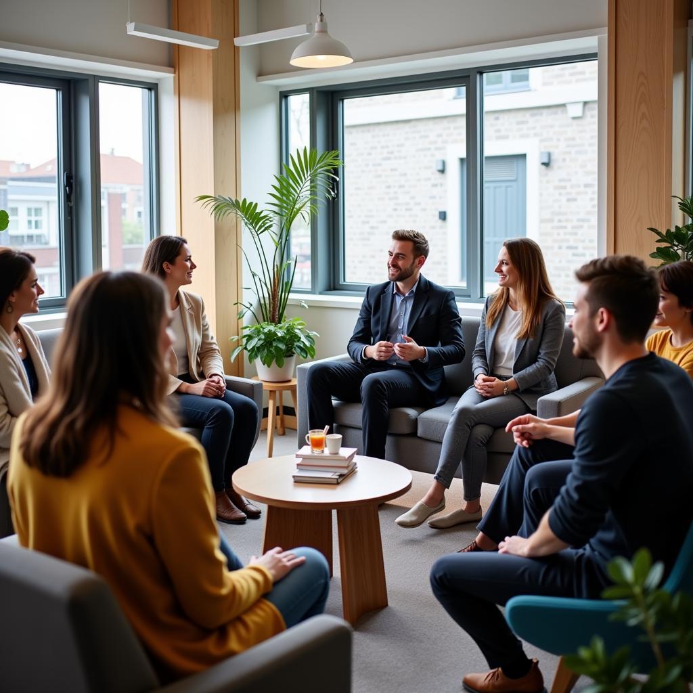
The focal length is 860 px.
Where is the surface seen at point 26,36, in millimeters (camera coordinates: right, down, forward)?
(-1781, -1721, 4805)

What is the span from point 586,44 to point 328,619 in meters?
3.92

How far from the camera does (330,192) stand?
19.8 ft

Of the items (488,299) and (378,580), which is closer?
(378,580)

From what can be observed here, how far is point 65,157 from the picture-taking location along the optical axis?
5.36m

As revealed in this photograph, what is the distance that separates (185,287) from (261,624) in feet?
13.9

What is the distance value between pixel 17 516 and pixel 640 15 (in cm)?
382

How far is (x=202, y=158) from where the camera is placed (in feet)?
18.1

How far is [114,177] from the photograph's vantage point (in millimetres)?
5559

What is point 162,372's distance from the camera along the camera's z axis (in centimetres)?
159

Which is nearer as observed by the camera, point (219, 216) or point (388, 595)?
point (388, 595)

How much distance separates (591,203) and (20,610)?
423 centimetres

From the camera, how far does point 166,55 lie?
5.53 m

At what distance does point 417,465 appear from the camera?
411 cm

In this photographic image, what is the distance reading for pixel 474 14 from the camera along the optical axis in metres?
4.90

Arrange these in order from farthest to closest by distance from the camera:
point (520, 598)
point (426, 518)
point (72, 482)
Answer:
point (426, 518), point (520, 598), point (72, 482)

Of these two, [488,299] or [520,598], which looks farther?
[488,299]

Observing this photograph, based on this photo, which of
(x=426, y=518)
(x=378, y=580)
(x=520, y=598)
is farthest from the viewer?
(x=426, y=518)

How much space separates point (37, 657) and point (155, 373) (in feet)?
1.69

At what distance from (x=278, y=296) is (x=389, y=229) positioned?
90 cm

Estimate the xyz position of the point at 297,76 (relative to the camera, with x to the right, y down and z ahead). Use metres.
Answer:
(-0.32, -1.76, 5.64)

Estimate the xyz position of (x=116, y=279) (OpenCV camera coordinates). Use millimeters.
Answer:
(-413, -120, 1551)

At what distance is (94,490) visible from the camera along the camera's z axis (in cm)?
150
